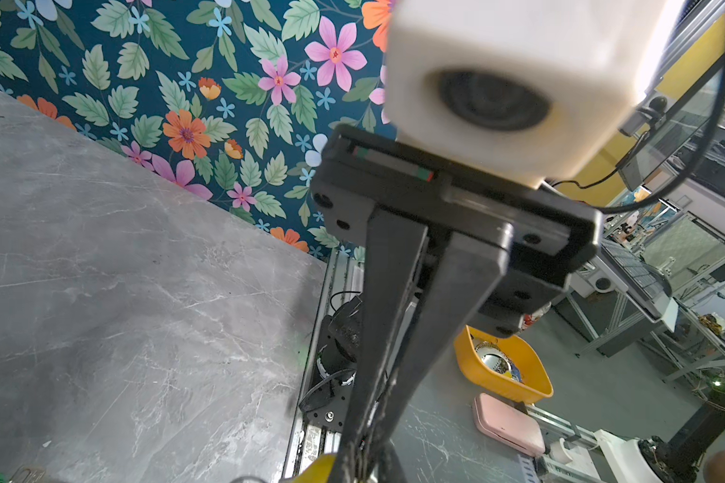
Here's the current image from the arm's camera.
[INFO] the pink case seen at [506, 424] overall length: 165 mm.
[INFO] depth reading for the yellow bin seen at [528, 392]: 694 mm.
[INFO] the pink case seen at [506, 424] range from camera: 626 mm.
